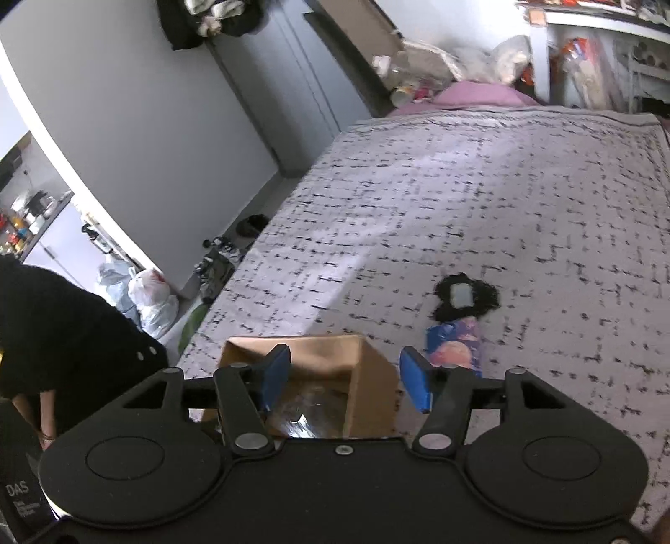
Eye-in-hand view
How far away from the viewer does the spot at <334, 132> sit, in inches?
Approx. 54.4 in
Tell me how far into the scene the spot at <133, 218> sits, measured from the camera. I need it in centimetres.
Approx. 107.6 cm
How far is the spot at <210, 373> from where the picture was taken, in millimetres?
Approx. 388 mm
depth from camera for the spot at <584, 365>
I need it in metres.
Approx. 0.207 m
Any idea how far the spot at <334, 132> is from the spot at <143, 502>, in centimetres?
Approx. 152.9 cm
